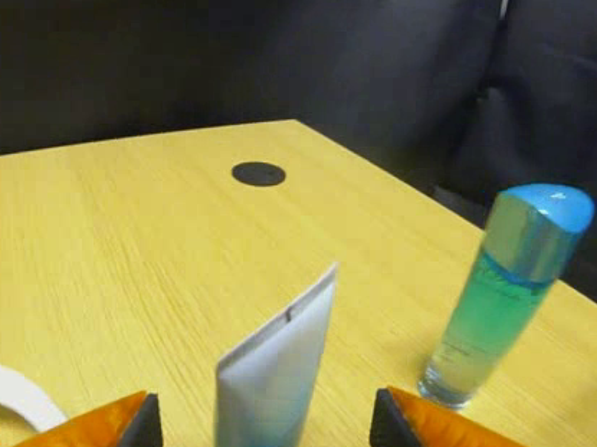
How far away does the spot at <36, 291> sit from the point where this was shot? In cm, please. 25.2 centimeters
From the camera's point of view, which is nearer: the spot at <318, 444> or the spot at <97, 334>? The spot at <318, 444>
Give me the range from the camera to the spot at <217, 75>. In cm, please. 49.4 centimeters
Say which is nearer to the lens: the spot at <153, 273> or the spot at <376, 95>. The spot at <153, 273>
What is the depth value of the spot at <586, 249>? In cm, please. 71.9 centimeters
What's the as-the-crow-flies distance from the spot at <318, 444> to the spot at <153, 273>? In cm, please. 16.3 centimeters
